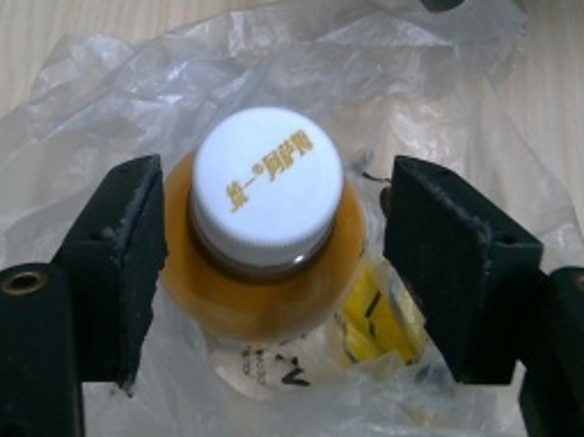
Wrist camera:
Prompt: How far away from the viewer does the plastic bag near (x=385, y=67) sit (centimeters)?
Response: 27.0cm

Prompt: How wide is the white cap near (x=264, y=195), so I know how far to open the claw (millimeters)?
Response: 25mm

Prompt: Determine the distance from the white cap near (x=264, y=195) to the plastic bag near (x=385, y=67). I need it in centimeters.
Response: 20.3cm

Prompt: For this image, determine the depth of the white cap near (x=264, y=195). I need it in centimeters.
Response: 9.1cm

